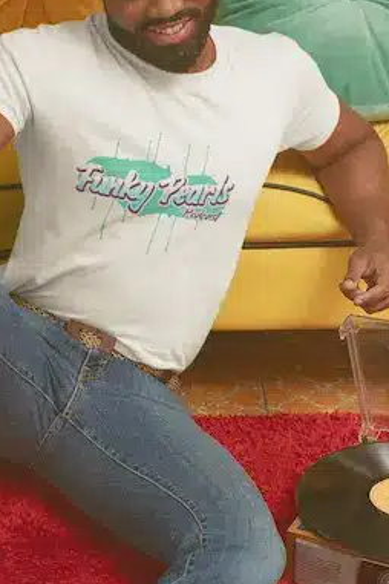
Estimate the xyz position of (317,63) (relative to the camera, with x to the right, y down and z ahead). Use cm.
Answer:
(21, -39, 221)

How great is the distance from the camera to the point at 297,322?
2.13m

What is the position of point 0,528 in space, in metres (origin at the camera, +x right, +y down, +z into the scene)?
(-0.29, 0.35, 1.85)

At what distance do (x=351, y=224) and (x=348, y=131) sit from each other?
0.15m

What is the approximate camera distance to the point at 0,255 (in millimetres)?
2013

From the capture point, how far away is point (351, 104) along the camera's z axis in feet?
7.19

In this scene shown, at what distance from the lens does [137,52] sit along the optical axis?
166cm

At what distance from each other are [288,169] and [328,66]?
248 mm

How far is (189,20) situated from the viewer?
1.64m

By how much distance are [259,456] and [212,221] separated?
0.50 metres

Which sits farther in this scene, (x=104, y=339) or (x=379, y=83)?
(x=379, y=83)

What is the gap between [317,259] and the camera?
207 cm

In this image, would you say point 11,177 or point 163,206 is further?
point 11,177

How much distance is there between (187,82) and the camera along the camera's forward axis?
1.69 meters

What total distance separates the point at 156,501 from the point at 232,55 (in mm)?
623

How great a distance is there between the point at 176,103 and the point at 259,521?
56 cm

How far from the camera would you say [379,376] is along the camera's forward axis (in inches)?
74.1

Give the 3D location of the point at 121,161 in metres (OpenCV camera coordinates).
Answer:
(-0.10, -0.17, 1.65)

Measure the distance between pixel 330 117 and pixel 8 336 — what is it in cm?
61

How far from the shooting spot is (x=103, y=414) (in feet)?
5.29
